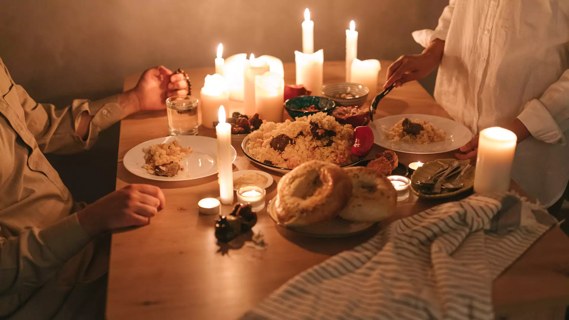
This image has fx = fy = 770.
width across the lit candle at (224, 159): 0.1 feet
spatial distance the lit candle at (224, 159) to the bread plate at (324, 226): 0.8 feet
the lit candle at (224, 159) len: 0.6 feet
camera depth of the bread plate at (324, 226): 4.8 feet
max dimension of the large serving platter at (279, 168): 0.9 feet
the white dinner plate at (189, 161) longest dimension: 0.9 feet
distance the large serving platter at (279, 168) to the white dinner plate at (189, 161): 0.7 feet
